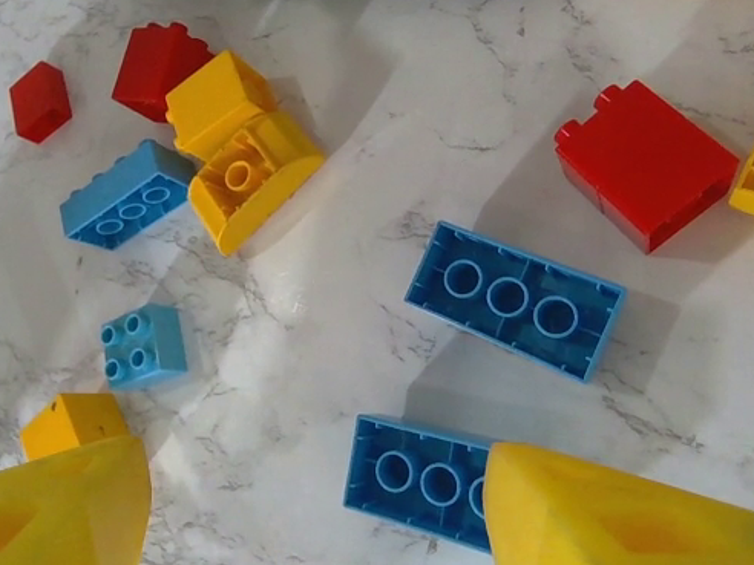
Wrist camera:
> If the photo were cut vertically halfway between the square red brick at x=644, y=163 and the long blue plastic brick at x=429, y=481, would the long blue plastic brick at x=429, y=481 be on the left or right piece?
Left
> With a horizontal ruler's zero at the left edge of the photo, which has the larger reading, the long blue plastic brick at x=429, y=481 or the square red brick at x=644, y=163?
The square red brick
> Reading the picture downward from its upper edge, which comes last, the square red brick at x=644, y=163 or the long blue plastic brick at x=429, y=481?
The long blue plastic brick
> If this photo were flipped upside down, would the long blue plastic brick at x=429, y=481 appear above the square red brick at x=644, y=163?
Yes
